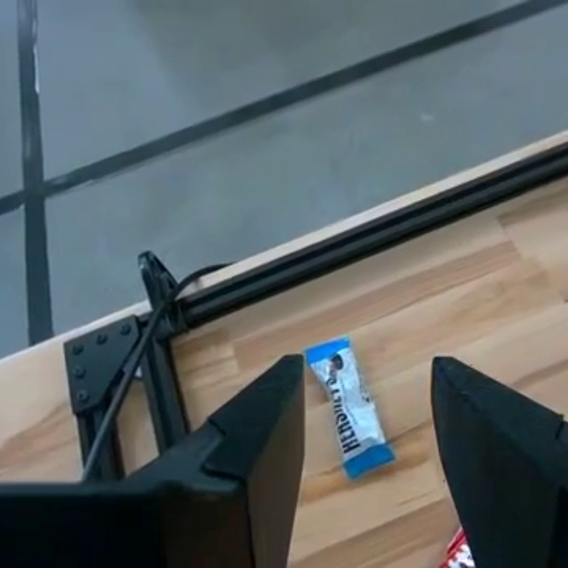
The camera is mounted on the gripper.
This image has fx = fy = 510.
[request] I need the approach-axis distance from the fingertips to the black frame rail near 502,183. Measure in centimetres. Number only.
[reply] 31.6
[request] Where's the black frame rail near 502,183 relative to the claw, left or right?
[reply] right
